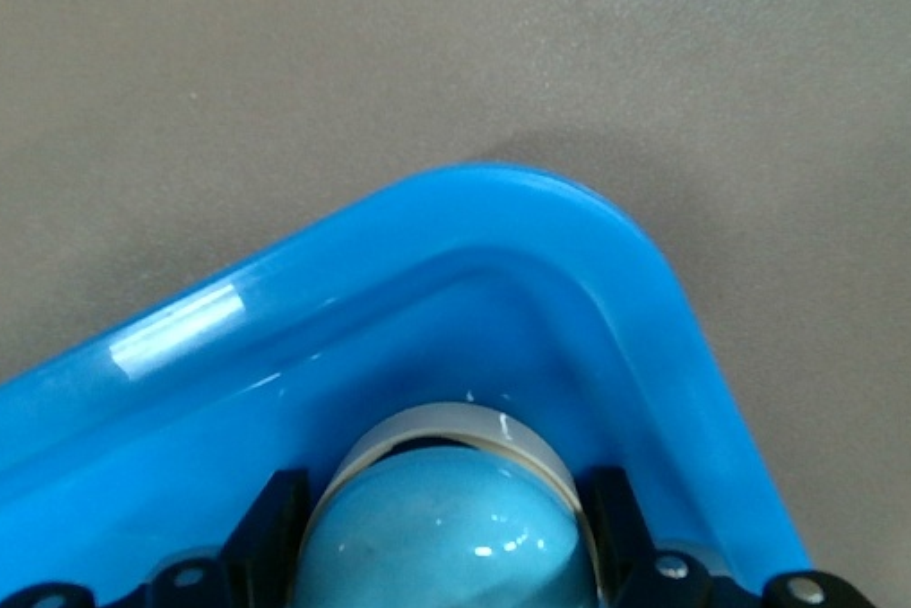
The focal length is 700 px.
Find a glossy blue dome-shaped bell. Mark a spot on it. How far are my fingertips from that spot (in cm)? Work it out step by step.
Where the fingertips would meet: pixel (448, 495), depth ≈ 16.4 cm
Glossy blue dome-shaped bell: pixel (447, 546), depth ≈ 11.6 cm
Ahead = object depth - fingertip depth = 11.6 - 16.4 = -4.8 cm
Right of the fingertips ≈ 0.3 cm
Down from the fingertips ≈ -0.9 cm
Total distance = √(ahead² + right² + down²) = √((-4.8)² + 0.3² + (-0.9)²) = 4.9 cm
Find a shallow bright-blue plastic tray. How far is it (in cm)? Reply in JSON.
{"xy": [635, 280], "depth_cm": 11.4}
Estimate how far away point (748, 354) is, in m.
0.149
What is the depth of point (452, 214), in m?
0.116
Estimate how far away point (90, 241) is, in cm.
15.1
